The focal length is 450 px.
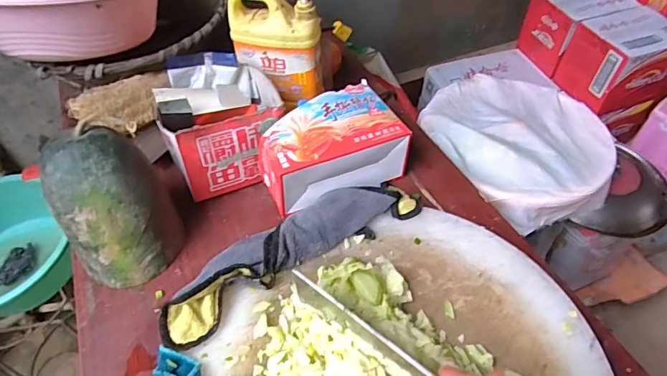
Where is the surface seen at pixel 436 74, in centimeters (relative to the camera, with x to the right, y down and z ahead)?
(36.2, -39.7, 158.0)

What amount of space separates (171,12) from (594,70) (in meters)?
1.256

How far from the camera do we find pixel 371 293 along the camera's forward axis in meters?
0.507

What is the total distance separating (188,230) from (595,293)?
1.224 meters

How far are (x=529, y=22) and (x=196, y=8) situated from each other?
1.066 meters

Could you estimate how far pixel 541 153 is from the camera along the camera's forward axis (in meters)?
0.820

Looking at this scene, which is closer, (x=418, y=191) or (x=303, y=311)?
(x=303, y=311)

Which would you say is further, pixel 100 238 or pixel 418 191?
pixel 418 191

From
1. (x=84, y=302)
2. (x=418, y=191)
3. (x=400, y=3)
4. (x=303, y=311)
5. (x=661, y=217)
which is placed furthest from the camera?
(x=400, y=3)

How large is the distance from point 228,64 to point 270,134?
0.548 ft

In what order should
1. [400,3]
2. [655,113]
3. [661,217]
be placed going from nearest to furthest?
[661,217]
[655,113]
[400,3]

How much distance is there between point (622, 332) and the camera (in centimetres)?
138.4

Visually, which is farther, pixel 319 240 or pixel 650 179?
pixel 650 179

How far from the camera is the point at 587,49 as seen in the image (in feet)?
4.604

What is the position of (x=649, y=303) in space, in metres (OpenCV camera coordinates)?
(1.050, 0.383, 1.494)

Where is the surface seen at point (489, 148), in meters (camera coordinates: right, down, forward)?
(0.280, -0.070, 0.806)

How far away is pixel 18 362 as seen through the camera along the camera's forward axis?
4.981ft

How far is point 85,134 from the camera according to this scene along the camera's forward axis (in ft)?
1.775

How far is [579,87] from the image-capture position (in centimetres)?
148.4

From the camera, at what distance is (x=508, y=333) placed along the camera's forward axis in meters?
0.508

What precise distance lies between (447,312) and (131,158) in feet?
1.405

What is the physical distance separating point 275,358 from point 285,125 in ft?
1.066

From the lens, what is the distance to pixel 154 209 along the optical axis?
0.600 m
